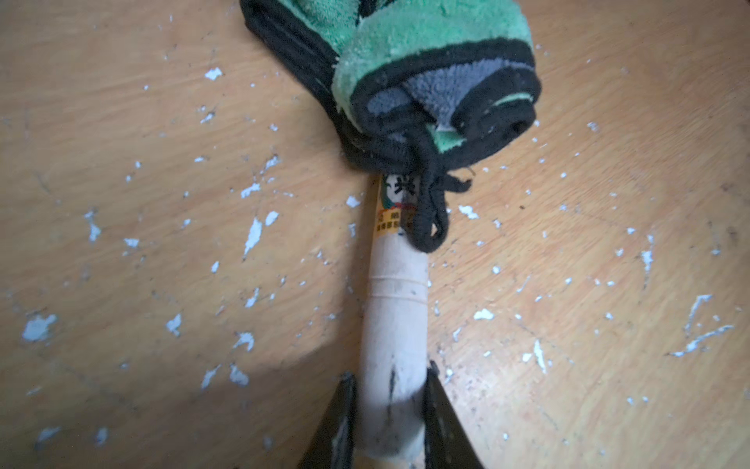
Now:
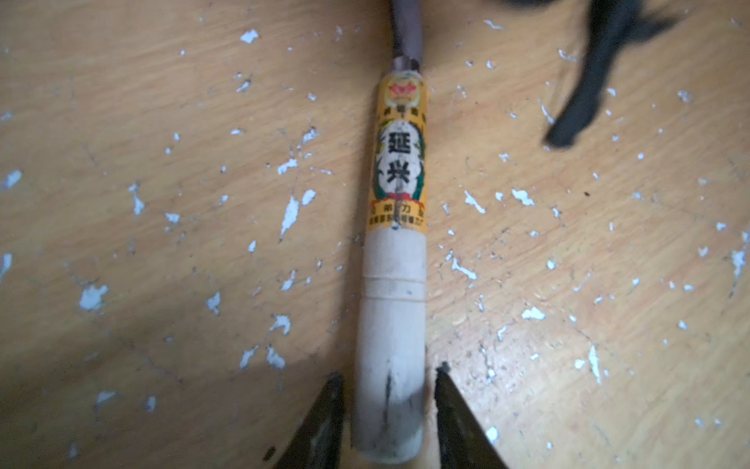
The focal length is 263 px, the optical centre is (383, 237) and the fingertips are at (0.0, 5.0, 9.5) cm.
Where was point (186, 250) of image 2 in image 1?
[146, 274]
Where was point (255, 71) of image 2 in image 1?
[219, 104]
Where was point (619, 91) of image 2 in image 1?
[542, 122]
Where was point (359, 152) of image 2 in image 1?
[320, 175]
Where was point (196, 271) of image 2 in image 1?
[155, 294]
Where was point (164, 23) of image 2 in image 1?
[128, 60]
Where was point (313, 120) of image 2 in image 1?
[275, 148]
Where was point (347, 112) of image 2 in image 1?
[308, 141]
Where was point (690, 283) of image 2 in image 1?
[611, 279]
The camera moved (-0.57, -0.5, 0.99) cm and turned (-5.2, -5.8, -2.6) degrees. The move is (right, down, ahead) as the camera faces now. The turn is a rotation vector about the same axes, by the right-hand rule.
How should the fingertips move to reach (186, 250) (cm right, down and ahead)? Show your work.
Same point in image 1: (146, 274)
Lens distortion: small, but non-square pixels can throw off triangulation
Estimated depth ≈ 10.0 cm
Right of the camera = (x - centre x) * depth / focal length = (186 - 383) * 10.0 / 263 = -7.5 cm
Down from the camera = (y - centre y) * depth / focal length = (250 - 237) * 10.0 / 263 = 0.5 cm
Offset = (right, down, depth) - fingertips = (-7.5, 0.5, 10.0) - (0.0, 5.0, 9.5) = (-7.5, -4.5, 0.5) cm
Between the fingers? no
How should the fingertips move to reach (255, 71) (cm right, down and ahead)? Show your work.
Same point in image 1: (219, 104)
Lens distortion: small
Corrected for the turn = (219, 104) rotated by (5.2, 5.8, 2.6) degrees = (253, 74)
Shift in y = 74 - 71 = 3 px, too small to triangulate
Estimated depth ≈ 11.6 cm
Right of the camera ≈ -5.7 cm
Down from the camera ≈ -6.9 cm
Offset = (right, down, depth) - fingertips = (-5.7, -6.9, 11.6) - (0.0, 5.0, 9.5) = (-5.7, -11.9, 2.1) cm
Between the fingers? no
